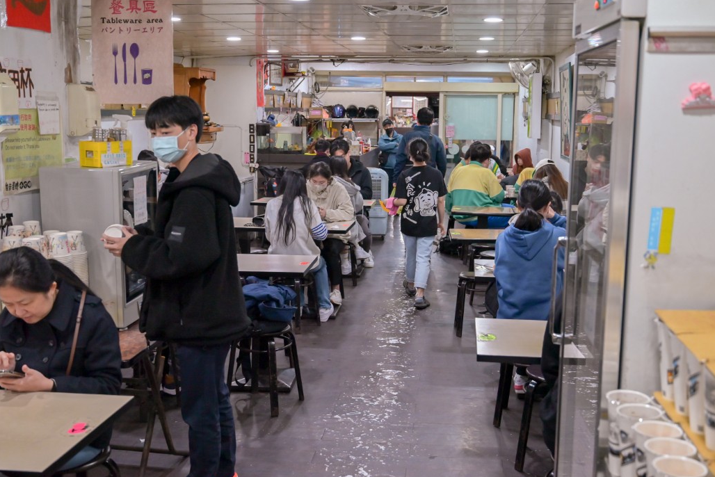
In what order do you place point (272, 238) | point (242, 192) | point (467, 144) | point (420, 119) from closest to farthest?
point (272, 238) → point (420, 119) → point (242, 192) → point (467, 144)

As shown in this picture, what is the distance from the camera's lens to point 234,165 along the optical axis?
11.9 m

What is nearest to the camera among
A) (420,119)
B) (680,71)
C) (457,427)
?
(680,71)

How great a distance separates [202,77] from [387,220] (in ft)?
11.7

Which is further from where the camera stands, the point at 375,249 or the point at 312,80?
the point at 312,80

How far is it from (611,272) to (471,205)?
6.36 metres

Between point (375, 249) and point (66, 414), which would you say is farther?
point (375, 249)

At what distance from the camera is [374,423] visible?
13.9 feet

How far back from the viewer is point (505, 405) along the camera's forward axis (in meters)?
4.40

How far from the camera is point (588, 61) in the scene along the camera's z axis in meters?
2.33

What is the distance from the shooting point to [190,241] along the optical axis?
2.74 m

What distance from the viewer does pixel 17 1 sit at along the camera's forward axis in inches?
141

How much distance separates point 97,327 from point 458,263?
639 cm

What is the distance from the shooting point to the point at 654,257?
1934mm

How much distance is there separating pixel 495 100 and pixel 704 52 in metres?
13.9

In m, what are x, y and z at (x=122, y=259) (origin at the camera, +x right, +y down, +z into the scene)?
(-0.90, 0.08, 2.84)

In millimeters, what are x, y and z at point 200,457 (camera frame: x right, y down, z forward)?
(-635, 886, 2988)

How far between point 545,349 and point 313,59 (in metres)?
10.3

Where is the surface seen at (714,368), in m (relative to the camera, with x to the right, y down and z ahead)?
(0.74, 0.27, 1.51)

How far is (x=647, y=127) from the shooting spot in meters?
1.89

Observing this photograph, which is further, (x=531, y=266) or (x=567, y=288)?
(x=531, y=266)

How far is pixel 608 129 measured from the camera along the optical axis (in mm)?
2048

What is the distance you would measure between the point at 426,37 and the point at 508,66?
21.1 feet
